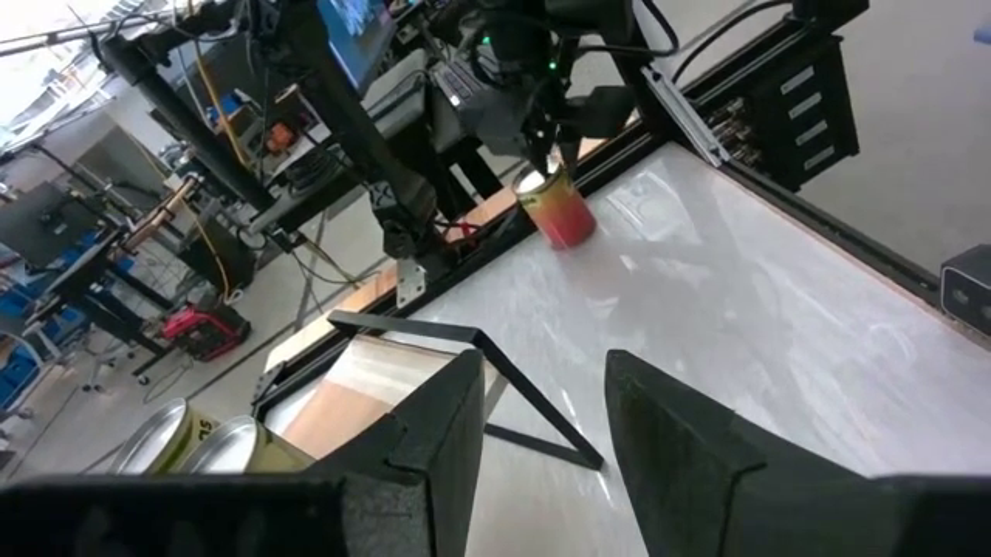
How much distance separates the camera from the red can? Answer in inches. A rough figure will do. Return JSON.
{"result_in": 23}

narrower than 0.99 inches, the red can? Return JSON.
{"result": false}

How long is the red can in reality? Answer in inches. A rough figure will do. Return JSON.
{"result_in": 4}

